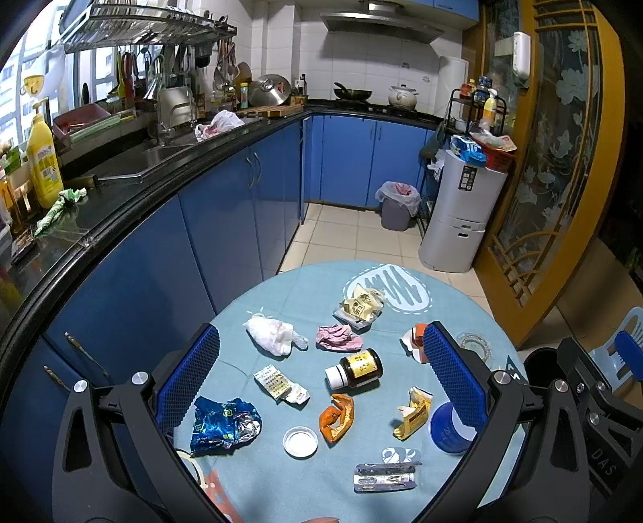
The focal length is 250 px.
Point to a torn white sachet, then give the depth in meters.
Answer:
(279, 384), 0.284 meters

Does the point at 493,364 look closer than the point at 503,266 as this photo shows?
Yes

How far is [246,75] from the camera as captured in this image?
1.363 meters

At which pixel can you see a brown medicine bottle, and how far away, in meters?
[356,368], 0.283 meters

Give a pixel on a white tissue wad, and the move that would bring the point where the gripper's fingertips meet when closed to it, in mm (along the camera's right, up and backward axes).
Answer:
[273, 334], offset (-64, -69, -200)

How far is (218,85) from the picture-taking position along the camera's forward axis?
1.087m

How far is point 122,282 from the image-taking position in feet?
0.994

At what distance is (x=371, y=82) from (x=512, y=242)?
1653 mm

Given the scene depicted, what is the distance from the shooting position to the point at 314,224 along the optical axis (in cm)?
175.4

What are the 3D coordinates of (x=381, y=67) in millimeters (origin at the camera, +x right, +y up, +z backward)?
(513, 1604, -1563)

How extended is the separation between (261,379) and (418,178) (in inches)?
69.77

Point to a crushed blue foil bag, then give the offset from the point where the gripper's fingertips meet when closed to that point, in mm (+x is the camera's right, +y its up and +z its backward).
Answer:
(223, 423), offset (-112, -156, -97)

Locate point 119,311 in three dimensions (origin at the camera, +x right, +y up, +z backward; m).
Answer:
(-0.324, -0.083, -0.296)

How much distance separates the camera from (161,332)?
1.357ft

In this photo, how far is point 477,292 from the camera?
49.68 inches

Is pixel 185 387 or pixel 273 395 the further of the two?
pixel 273 395

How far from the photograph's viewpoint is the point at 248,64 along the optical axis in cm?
136.8

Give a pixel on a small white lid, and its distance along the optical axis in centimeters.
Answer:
(300, 441), 23.9 centimeters

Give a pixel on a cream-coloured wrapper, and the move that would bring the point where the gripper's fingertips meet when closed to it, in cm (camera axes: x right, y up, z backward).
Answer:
(360, 308), offset (6.5, -4.4, -26.2)

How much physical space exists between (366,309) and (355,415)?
17.3 cm

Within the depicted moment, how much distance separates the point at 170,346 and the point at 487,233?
1626mm

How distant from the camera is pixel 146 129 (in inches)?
28.71

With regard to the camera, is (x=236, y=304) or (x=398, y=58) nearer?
(x=236, y=304)
